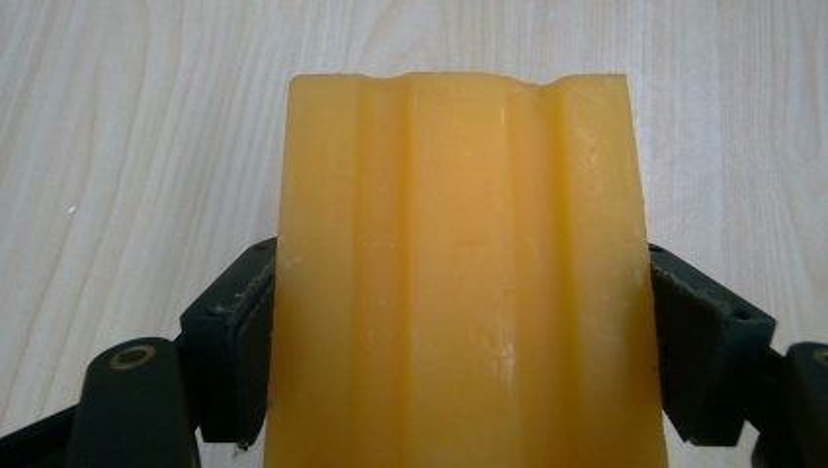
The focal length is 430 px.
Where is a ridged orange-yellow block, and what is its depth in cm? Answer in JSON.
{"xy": [463, 328], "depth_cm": 7.2}
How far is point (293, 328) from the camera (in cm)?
7.3
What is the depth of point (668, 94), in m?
0.179
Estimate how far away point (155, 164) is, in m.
0.178
